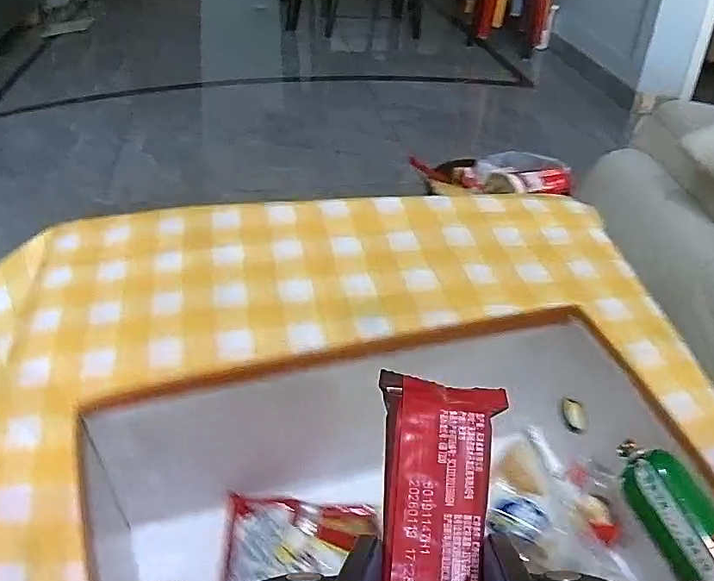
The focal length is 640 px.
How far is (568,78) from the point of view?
2.459m

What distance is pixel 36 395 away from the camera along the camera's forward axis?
44.2 cm

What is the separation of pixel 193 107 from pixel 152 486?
1.810m

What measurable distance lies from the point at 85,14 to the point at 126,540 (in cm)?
352.7

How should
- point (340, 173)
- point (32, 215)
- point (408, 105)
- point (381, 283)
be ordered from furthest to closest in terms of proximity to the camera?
point (408, 105), point (340, 173), point (32, 215), point (381, 283)

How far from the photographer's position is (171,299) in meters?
0.537

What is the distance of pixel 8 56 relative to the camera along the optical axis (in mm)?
2551

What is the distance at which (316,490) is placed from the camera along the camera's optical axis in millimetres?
389

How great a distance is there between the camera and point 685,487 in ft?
0.531

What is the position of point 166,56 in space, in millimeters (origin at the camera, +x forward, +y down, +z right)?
(2412, -960, -779)

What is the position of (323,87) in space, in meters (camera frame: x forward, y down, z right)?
(2.141, -0.699, -0.127)

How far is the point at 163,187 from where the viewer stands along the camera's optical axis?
5.068 ft

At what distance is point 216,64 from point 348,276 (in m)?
2.009

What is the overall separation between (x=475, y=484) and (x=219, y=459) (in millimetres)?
237

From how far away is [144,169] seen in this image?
162.1cm

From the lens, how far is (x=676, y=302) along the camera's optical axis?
28.67 inches

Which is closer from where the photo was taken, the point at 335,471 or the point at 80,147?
the point at 335,471

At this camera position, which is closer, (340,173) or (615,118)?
(340,173)

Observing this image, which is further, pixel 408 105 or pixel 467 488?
pixel 408 105

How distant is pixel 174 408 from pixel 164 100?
6.305 ft

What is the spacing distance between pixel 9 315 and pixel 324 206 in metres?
0.344

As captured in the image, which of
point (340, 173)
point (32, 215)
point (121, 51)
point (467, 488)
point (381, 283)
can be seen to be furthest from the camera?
point (121, 51)

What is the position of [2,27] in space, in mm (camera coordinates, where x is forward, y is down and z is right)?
(2477, -1272, -1654)
